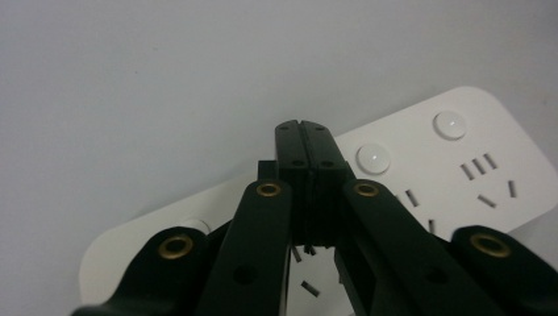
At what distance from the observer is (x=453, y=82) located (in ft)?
0.596

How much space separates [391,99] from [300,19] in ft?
0.282

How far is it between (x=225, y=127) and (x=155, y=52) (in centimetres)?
7.6

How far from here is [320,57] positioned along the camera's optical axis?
0.189 m

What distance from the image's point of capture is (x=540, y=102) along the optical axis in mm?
176

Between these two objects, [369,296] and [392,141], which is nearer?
[369,296]

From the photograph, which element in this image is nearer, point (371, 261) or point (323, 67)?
point (371, 261)

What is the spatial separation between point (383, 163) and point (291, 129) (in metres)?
0.047

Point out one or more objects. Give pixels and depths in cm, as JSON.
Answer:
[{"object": "round button", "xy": [371, 158], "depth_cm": 12.8}]

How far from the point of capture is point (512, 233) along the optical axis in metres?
0.147

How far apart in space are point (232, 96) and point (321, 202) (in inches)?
4.46

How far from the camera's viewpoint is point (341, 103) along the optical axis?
175 mm

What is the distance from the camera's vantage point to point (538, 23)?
0.657ft

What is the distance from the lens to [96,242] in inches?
4.50

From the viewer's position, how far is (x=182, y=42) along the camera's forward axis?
193 mm

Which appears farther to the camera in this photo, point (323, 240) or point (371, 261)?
point (323, 240)

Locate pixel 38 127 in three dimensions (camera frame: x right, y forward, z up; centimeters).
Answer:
(-14.3, 16.9, 1.9)

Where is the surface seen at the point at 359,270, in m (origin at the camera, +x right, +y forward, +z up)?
(0.020, 0.070, -0.028)
